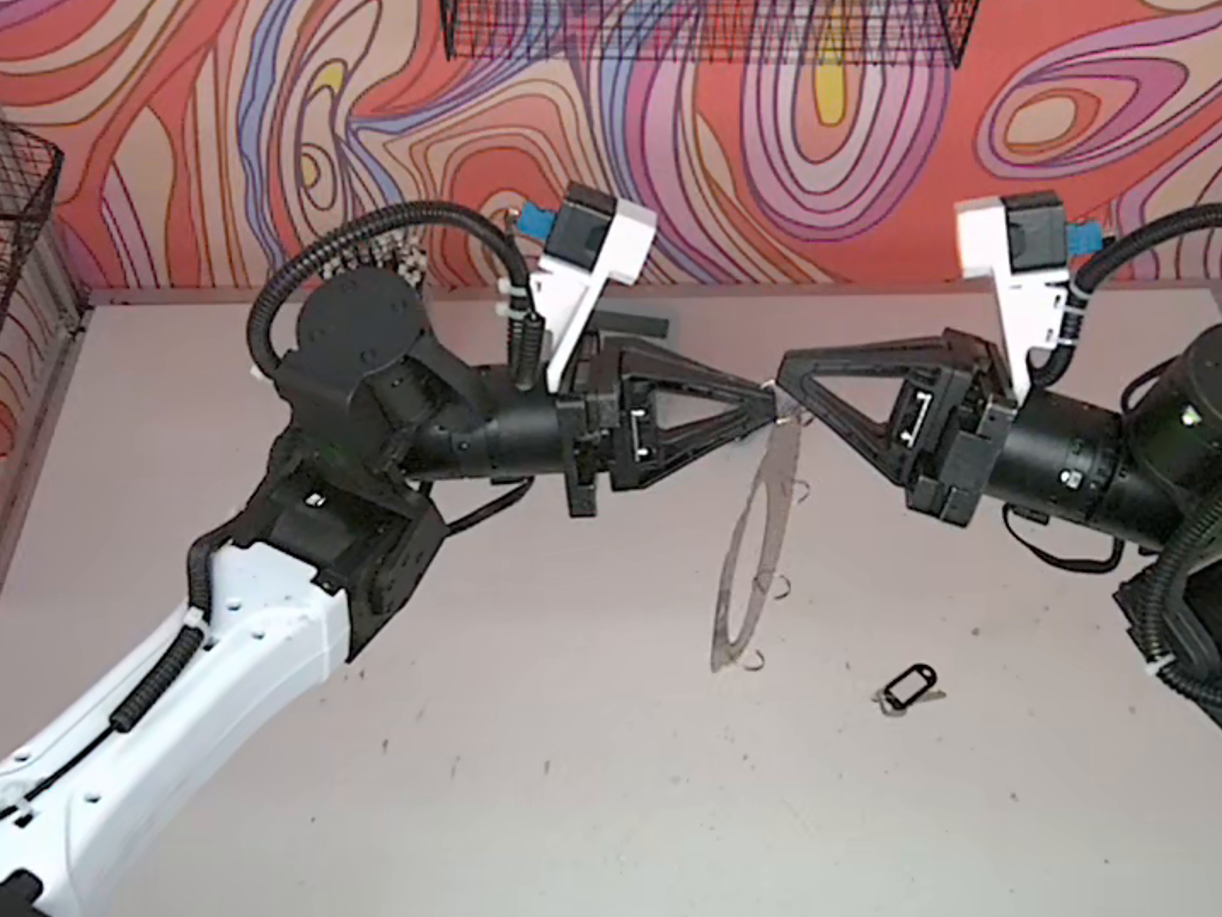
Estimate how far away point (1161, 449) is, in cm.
53.5
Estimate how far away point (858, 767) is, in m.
0.93
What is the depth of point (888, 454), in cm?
59.3
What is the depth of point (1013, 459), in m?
0.57
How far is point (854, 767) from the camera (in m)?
0.93
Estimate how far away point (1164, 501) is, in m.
0.57
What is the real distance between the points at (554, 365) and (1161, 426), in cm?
26.8
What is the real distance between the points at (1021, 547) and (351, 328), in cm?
34.0
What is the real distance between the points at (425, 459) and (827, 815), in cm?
47.5
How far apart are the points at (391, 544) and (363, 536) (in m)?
0.01
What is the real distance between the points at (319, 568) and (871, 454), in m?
0.26
